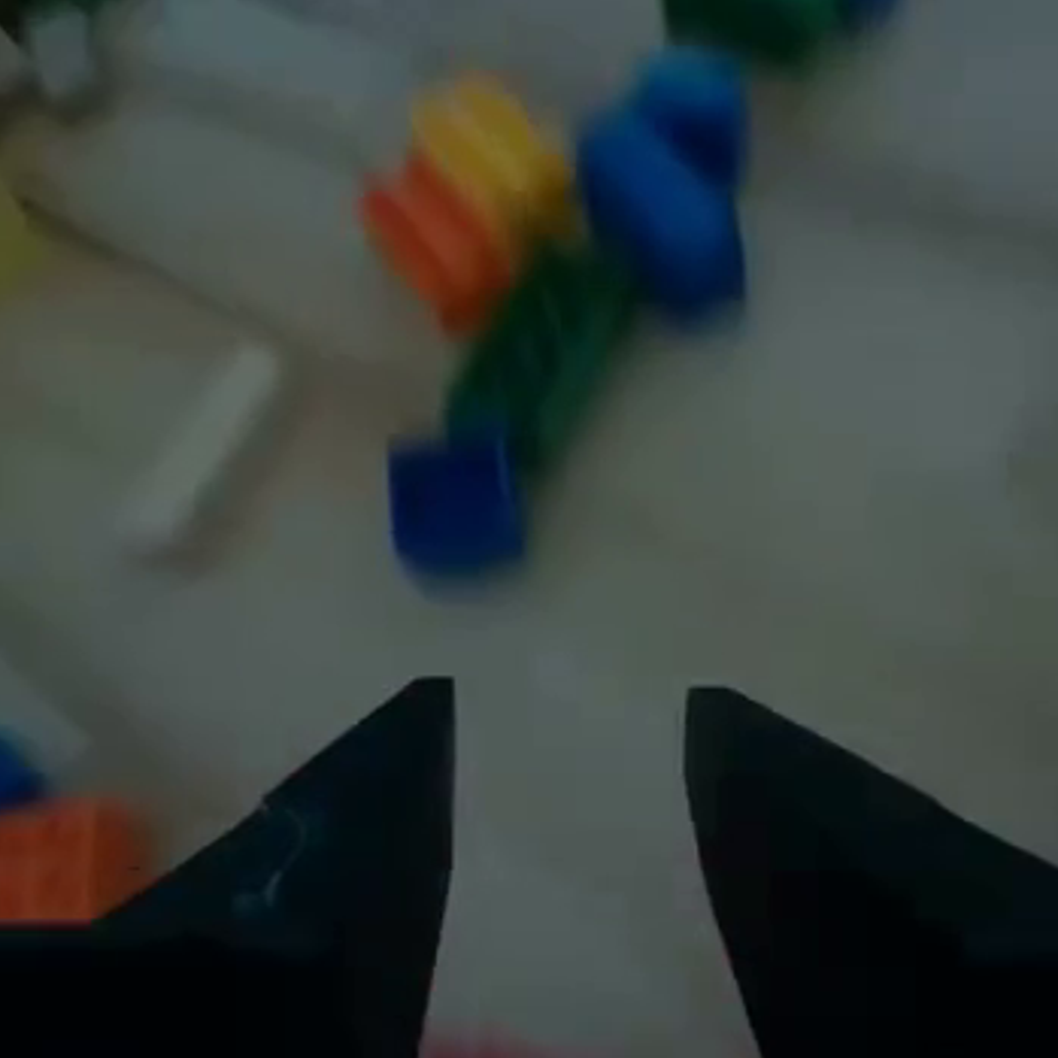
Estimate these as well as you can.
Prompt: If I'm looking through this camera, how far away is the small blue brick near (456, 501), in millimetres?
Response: It's 253 mm away.

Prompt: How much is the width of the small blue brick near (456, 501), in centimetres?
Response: My estimate is 3 cm.

